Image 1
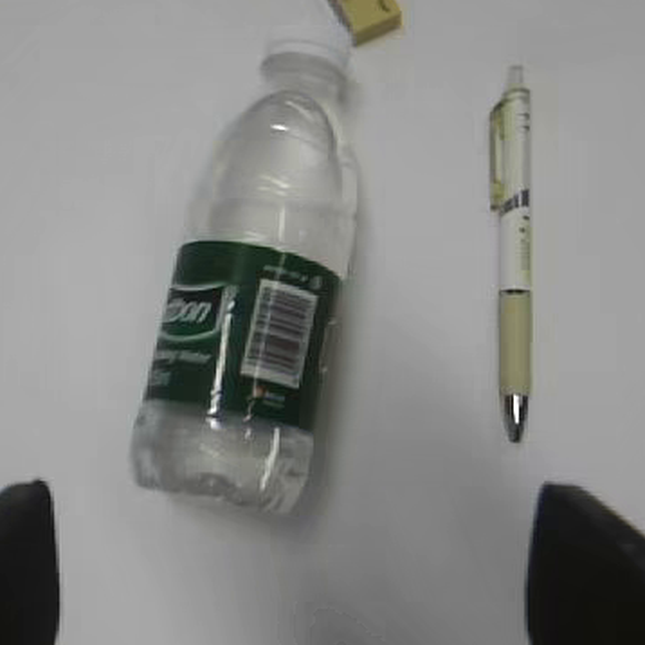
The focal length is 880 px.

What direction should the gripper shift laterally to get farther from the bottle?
right

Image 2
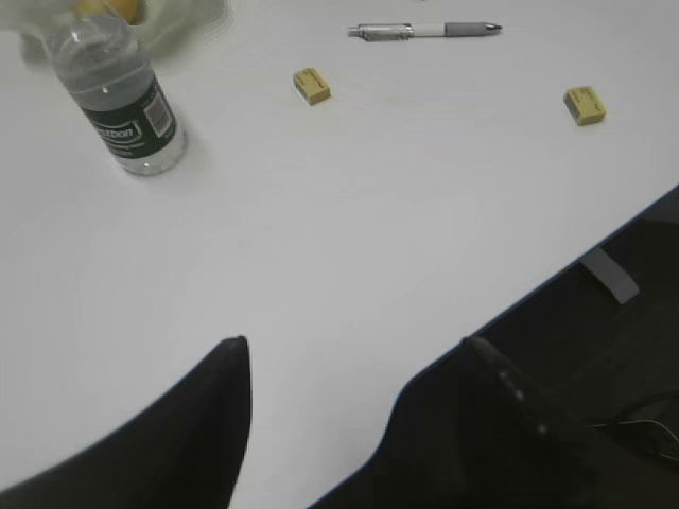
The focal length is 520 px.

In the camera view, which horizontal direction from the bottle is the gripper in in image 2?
right

